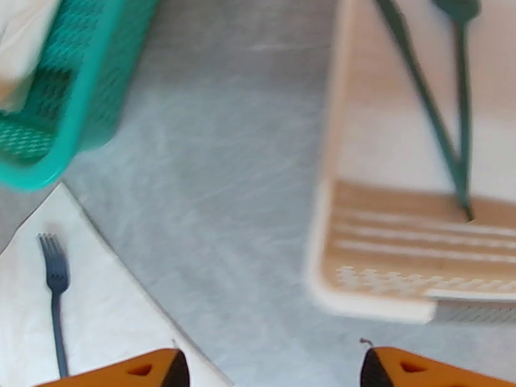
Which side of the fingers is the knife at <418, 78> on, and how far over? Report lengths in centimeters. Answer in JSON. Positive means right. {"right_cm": 10.4}
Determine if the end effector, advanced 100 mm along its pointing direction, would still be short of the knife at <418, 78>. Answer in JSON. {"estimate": true}
